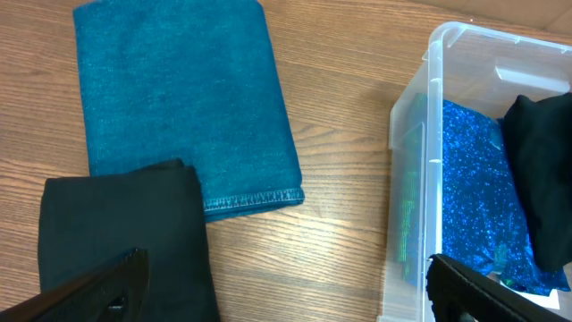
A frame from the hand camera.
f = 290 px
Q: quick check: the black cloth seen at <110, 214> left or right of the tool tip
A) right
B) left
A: B
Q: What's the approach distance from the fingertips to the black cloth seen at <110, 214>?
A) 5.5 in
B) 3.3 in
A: A
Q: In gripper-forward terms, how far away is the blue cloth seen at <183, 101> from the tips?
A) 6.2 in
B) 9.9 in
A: B
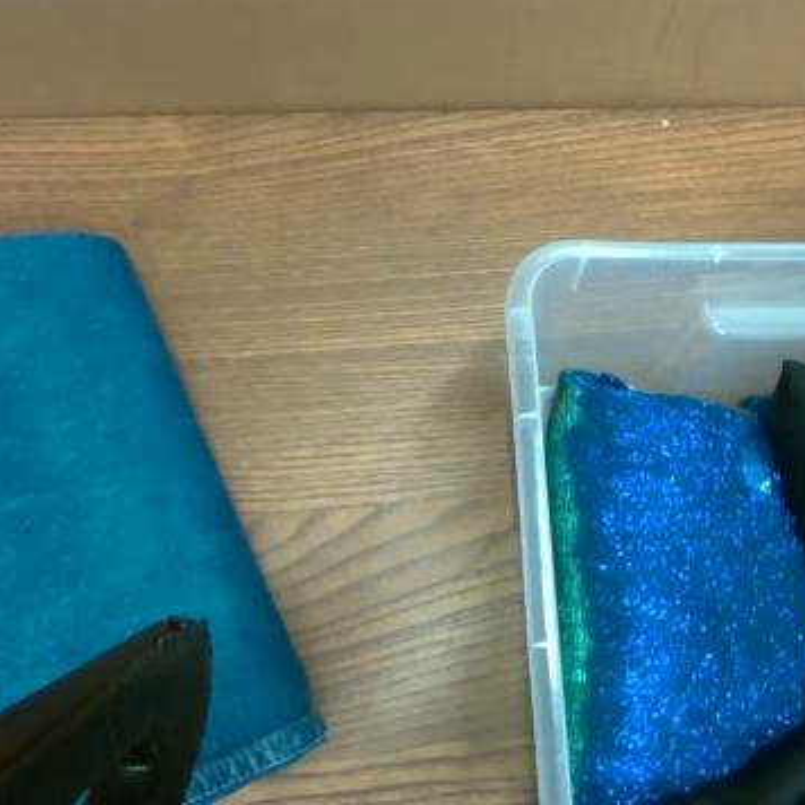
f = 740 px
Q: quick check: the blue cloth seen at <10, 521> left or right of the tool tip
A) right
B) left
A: B
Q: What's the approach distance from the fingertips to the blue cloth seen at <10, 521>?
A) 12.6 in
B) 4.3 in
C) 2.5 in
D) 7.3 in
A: D
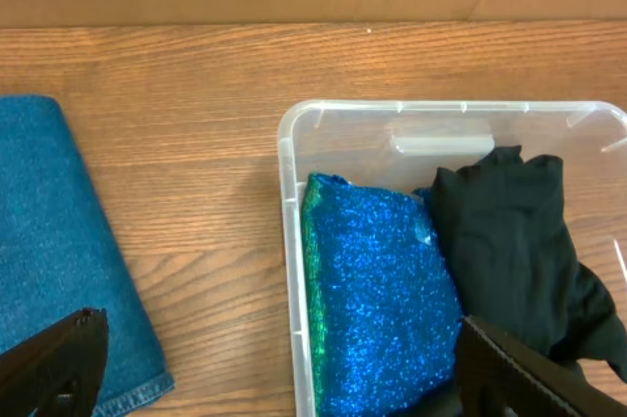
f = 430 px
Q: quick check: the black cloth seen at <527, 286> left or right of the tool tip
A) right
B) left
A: A
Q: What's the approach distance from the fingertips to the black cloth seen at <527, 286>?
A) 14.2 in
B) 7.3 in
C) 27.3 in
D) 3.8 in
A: B
